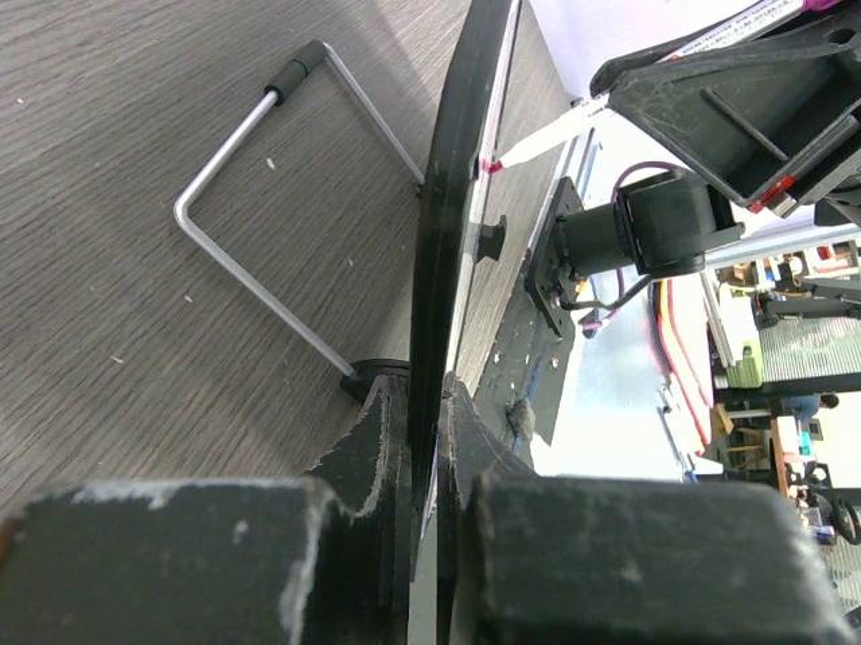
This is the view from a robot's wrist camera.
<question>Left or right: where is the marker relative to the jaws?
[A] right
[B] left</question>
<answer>A</answer>
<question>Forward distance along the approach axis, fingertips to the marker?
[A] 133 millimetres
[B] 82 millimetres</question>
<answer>A</answer>
